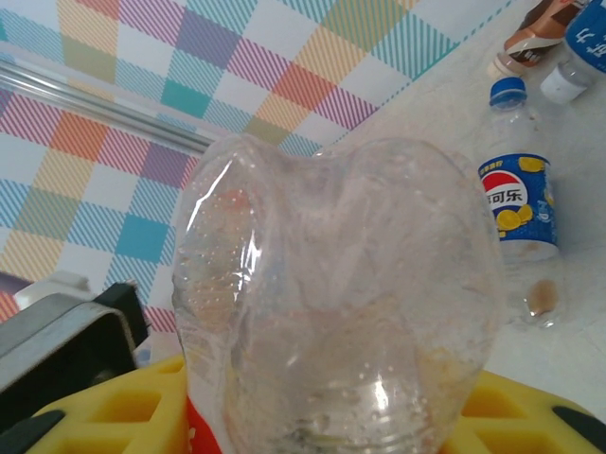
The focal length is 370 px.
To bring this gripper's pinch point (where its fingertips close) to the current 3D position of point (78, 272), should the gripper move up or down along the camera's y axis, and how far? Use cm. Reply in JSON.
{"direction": "down", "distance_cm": 5.0}

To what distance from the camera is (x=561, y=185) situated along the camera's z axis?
320 mm

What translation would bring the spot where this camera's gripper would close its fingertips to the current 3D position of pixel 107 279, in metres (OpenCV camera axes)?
(-0.373, 0.065, 0.627)

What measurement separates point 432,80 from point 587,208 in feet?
1.005

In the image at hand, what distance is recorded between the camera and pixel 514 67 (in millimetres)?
371

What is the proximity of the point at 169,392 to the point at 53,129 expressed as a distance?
0.849 m

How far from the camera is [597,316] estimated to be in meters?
0.269

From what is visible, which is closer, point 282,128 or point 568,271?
point 568,271

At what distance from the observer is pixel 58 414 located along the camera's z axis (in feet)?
0.200

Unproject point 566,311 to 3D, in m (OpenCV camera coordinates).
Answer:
(0.210, 0.065, 0.288)

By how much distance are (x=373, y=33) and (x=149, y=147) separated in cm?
53.8

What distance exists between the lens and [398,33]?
0.518m

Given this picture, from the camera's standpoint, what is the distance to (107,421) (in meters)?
0.061

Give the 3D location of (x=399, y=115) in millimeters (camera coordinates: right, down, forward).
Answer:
(157, -175, 578)

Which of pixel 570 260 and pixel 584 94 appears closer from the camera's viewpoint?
pixel 570 260

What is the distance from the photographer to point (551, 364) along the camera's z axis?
0.287 m

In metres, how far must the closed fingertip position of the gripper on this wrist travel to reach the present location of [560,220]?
0.314

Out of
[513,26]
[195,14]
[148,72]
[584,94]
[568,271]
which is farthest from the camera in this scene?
[148,72]

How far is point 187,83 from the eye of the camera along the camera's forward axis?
2.264 feet

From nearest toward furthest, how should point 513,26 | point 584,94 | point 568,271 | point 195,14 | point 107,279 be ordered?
point 568,271 < point 584,94 < point 513,26 < point 195,14 < point 107,279

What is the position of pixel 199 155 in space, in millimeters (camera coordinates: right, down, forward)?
(-231, -170, 867)

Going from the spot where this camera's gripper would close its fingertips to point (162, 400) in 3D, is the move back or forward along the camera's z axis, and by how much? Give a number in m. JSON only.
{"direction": "back", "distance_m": 0.025}

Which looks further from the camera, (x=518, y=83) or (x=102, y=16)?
(x=102, y=16)

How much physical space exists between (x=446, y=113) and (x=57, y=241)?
0.705 m

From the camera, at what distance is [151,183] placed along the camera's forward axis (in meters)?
0.805

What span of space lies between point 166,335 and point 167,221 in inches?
12.12

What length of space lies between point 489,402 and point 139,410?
0.063m
